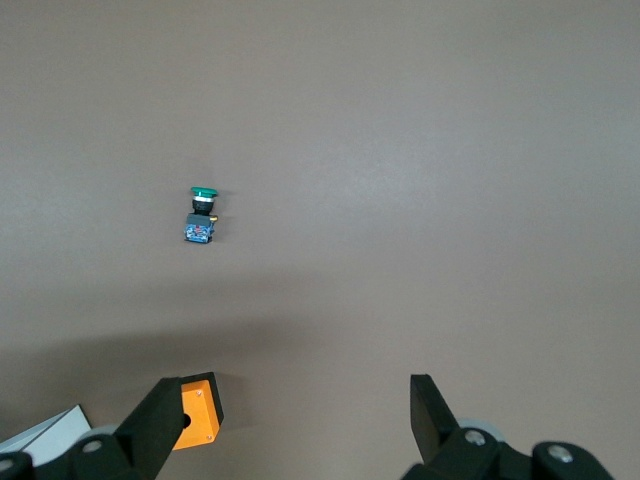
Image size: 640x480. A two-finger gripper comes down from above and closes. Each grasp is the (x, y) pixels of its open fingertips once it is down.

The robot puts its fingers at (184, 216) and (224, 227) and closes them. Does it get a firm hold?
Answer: Yes

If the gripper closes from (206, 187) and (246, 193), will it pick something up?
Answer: No

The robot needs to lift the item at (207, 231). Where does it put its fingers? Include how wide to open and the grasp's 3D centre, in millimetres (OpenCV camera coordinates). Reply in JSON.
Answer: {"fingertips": [[185, 212], [225, 219]], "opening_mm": 60, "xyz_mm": [-172, -38, 569]}

